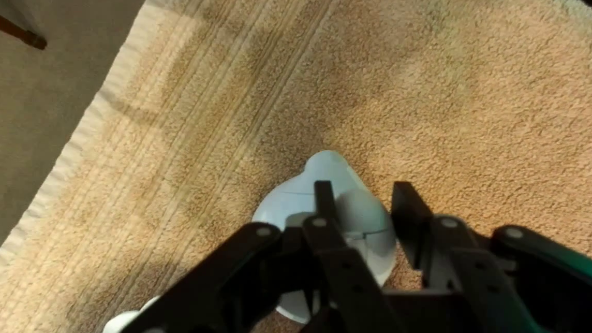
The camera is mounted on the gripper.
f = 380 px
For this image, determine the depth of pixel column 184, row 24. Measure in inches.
Pixel column 184, row 24 sits about 10.2 inches away.
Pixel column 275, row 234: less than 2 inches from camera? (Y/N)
N.
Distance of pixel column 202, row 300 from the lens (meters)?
Pixel column 202, row 300 sits about 0.090 meters away.
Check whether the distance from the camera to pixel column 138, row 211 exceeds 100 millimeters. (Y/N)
Y.
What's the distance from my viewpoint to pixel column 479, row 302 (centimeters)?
Roughly 8.3 centimeters.
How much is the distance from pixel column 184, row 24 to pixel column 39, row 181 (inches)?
roughly 37.1 inches
